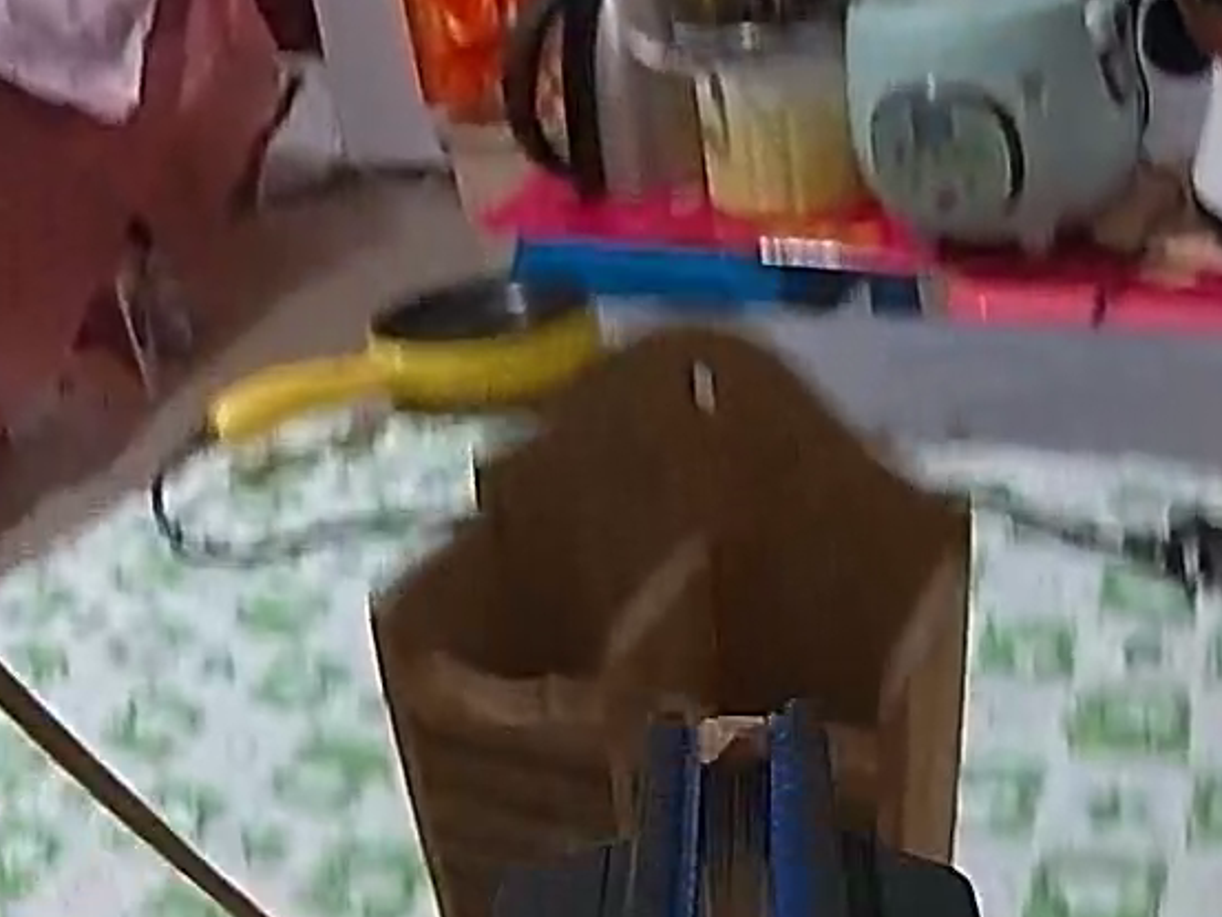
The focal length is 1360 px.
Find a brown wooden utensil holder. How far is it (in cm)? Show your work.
Location: (694, 586)
Edges: (384, 689), (969, 553)
Size in pixels = √((969 - 384)² + (689 - 553)²) = 601 px
True size ≈ 15.8 cm
Depth = focal length · true size / size in pixels = 1360 · 15.8 / 601 = 35.8 cm
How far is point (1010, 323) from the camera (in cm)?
89.4
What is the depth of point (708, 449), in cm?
35.9
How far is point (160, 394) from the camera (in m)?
2.05
